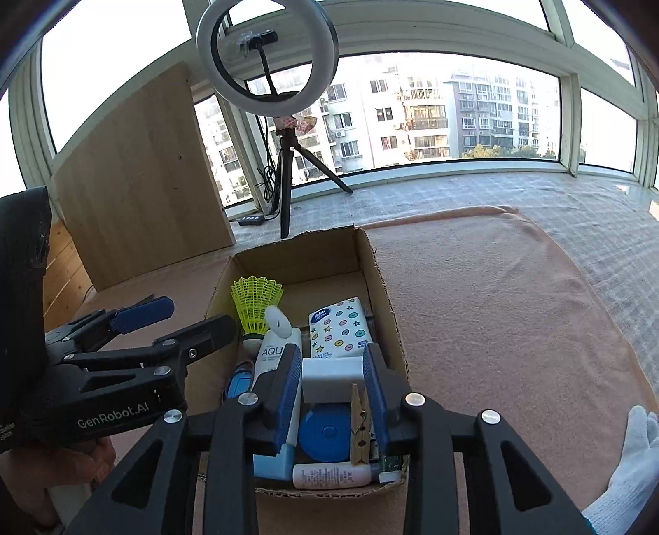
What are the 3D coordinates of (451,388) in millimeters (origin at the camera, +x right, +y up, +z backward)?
(103, -93, -185)

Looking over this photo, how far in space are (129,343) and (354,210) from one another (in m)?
0.500

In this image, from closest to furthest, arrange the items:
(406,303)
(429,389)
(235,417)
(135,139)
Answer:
(235,417) → (429,389) → (406,303) → (135,139)

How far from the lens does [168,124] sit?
1.145ft

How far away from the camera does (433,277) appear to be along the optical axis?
0.290 meters

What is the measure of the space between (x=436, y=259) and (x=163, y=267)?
0.567 meters

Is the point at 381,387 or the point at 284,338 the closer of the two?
the point at 381,387

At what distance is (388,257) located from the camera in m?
0.338

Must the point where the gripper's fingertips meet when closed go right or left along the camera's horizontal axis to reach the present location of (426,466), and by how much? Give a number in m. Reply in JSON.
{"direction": "right", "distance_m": 0.023}

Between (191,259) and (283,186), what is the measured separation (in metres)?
0.259

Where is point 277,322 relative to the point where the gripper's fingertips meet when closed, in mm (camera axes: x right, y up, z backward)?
(-48, -2, -90)

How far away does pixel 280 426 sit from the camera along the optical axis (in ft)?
0.232

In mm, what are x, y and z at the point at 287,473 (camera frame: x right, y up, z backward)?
(-30, -136, -139)

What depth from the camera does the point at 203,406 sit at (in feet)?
0.611

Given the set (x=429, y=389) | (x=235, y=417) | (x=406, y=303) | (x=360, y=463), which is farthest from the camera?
(x=406, y=303)

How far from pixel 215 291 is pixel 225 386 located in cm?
10.0

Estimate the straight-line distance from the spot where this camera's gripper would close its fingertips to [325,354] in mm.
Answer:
69

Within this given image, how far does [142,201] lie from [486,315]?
0.640 meters

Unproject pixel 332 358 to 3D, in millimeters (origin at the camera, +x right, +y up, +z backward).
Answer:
(1, -59, -184)

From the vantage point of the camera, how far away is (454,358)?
0.206 m

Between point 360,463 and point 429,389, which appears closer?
point 360,463

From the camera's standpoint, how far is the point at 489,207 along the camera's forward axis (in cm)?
37.3

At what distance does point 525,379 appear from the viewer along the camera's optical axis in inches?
6.48

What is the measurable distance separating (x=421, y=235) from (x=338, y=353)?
24.7cm

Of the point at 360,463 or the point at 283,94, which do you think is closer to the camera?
the point at 360,463

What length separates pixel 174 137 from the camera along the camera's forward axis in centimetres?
36.5

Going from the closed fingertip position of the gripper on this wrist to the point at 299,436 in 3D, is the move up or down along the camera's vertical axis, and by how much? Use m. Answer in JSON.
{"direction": "down", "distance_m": 0.080}
